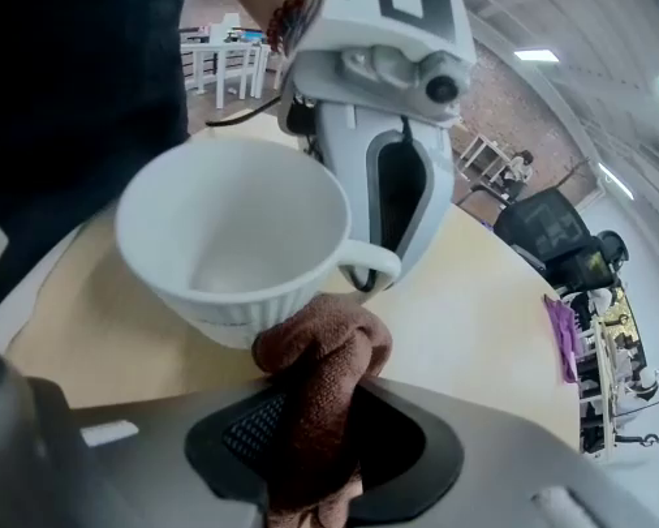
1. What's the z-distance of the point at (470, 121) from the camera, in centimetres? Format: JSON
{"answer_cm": 305.2}
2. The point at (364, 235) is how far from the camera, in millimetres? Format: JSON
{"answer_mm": 106}
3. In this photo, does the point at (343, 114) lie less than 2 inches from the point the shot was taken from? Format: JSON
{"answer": false}
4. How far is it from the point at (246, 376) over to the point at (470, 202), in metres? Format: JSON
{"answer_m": 3.420}
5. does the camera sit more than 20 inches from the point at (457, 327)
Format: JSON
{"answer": false}
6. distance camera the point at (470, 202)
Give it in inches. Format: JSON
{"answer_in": 100.0}
